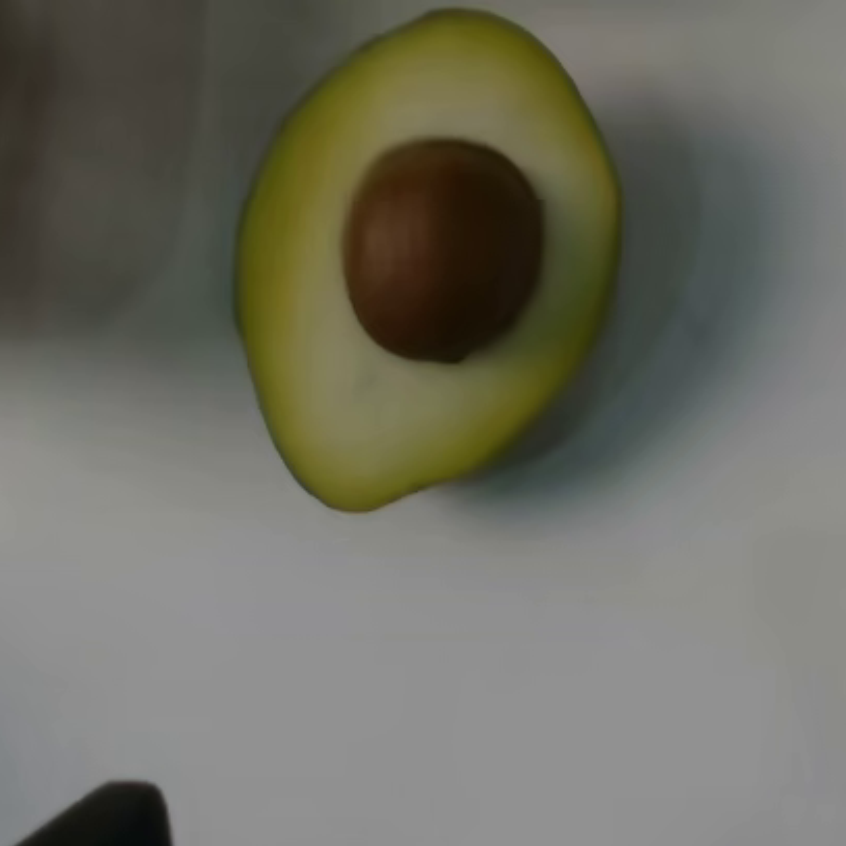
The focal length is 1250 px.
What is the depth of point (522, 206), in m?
0.213
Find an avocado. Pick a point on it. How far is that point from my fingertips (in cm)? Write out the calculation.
Where the fingertips would meet: at (658, 828), depth ≈ 12.0 cm
Avocado: at (427, 260), depth ≈ 20.4 cm
Forward = object depth - fingertip depth = 20.4 - 12.0 = 8.4 cm
Right of the fingertips ≈ -3.4 cm
Down from the fingertips ≈ -7.1 cm
Straight-line distance = √(forward² + right² + down²) = √(8.4² + (-3.4)² + (-7.1)²) = 11.5 cm
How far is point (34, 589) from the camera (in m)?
0.270
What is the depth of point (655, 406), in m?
0.251
